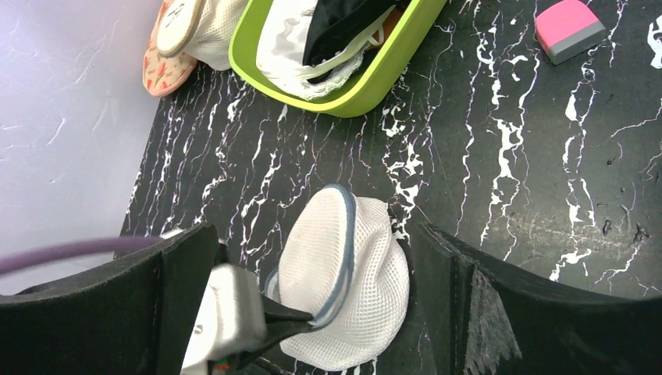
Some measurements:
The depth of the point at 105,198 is 716 millimeters.
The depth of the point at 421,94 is 405 millimeters.
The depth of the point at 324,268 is 329 millimeters.
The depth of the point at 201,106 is 649 millimeters.
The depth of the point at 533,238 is 309 millimeters.
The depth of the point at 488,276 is 84 millimeters.
